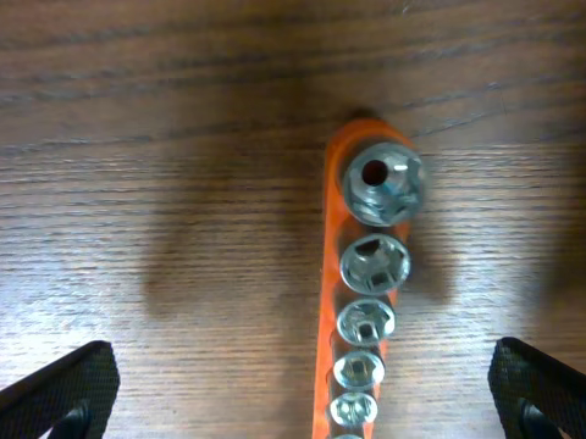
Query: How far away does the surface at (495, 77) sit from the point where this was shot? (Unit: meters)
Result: About 0.084 meters from the camera.
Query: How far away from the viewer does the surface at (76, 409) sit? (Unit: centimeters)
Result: That's 8.1 centimeters.
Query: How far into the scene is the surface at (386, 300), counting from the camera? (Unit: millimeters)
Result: I'd say 83 millimeters.
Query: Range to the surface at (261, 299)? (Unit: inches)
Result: 4.2 inches or so.
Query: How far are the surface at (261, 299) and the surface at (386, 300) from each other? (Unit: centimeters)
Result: About 3.7 centimeters, straight-line.
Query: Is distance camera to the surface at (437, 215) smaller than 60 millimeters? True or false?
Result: false
